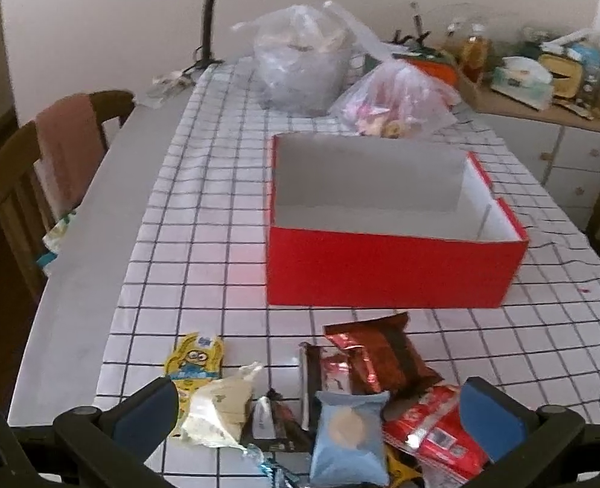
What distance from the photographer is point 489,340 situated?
468 mm

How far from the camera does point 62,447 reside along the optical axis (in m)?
0.077

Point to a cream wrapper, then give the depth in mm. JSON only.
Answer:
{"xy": [219, 406], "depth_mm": 332}

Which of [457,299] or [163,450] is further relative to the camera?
[457,299]

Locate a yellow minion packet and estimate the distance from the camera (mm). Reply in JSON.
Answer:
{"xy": [195, 363], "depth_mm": 412}

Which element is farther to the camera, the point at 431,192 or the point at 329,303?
the point at 431,192

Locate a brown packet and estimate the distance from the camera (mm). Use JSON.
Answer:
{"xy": [379, 357], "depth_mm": 381}

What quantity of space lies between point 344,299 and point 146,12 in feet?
3.387

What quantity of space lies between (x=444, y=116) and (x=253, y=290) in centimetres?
52.8

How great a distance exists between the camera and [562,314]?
50.7 centimetres

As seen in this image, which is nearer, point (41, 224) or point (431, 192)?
point (431, 192)

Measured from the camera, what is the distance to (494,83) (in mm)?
1119

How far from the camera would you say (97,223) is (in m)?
0.593

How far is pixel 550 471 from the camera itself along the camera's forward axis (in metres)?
0.066

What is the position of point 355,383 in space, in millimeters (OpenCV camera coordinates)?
(50, 126, 394)

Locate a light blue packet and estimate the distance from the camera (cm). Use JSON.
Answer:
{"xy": [348, 439], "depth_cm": 33.1}

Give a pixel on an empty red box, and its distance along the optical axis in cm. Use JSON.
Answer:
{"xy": [393, 266], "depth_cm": 45.2}

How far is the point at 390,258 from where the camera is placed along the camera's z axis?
44.4cm

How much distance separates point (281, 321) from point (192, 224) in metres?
0.208

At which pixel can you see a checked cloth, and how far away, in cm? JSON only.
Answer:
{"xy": [204, 209], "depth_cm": 62.9}

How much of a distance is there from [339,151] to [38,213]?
26.52 inches

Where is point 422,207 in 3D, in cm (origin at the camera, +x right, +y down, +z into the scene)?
(18.2, -5.6, 65.8)

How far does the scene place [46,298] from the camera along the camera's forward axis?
0.476 meters
